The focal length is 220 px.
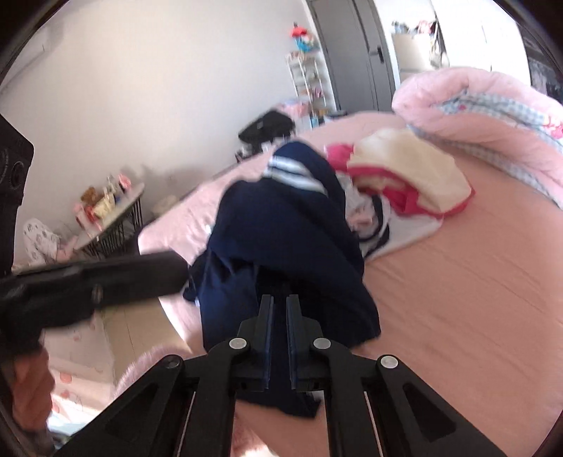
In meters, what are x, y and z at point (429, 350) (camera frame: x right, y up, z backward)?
(0.164, -0.117, -0.177)

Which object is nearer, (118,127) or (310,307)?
(310,307)

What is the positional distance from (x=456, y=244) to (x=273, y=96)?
7.578ft

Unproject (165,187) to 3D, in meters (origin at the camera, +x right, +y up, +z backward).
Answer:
(-1.037, 0.511, -1.718)

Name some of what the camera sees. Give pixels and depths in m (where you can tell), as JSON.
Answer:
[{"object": "rolled pink quilt", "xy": [475, 95]}, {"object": "small side table", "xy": [112, 217], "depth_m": 1.024}]

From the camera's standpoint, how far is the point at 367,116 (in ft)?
3.375

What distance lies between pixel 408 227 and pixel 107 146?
6.570ft

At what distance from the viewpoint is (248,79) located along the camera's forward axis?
1692 millimetres

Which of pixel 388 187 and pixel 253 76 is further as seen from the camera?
pixel 253 76

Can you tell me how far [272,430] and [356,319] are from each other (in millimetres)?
146

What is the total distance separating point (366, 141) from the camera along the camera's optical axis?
408 millimetres

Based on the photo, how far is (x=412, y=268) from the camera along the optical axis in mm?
266

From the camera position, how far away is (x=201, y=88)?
4.901ft

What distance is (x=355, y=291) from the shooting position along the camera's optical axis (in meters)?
0.201

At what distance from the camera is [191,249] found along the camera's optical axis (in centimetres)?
42.5

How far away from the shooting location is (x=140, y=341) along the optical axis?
3.320 feet

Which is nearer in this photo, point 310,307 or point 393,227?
point 310,307

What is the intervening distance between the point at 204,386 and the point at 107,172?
198.7cm
